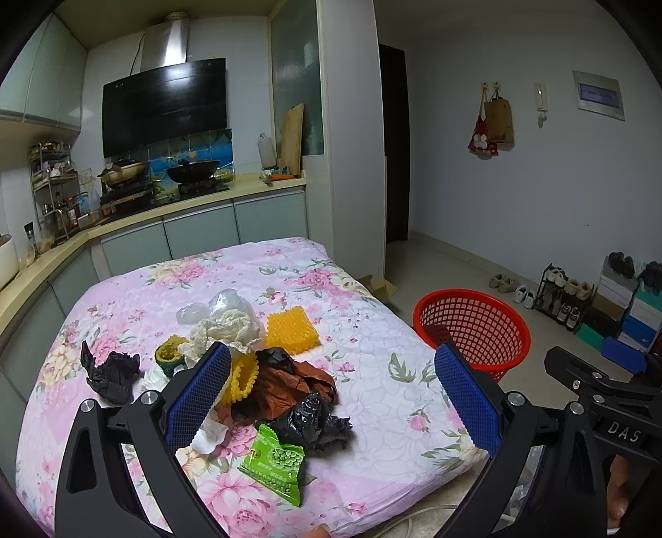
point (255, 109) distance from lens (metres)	1.425
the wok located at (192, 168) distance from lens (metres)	1.080
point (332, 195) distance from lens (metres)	1.078
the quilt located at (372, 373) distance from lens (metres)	0.263
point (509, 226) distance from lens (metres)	1.585
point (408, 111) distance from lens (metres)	2.011
